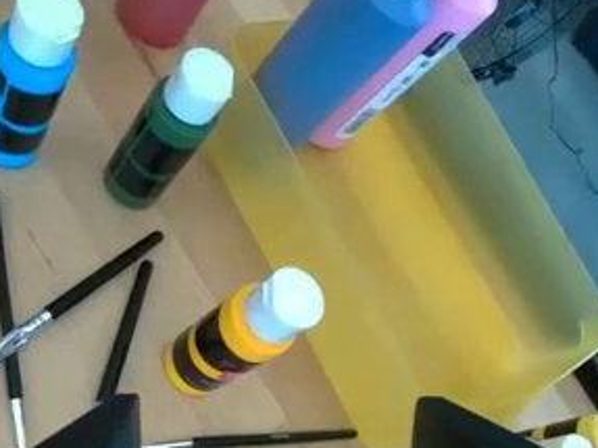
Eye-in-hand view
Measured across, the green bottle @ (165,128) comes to 1.3 inches.
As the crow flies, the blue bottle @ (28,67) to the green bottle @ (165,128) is 2.6 inches.
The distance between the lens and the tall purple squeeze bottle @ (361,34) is 12.8 inches.
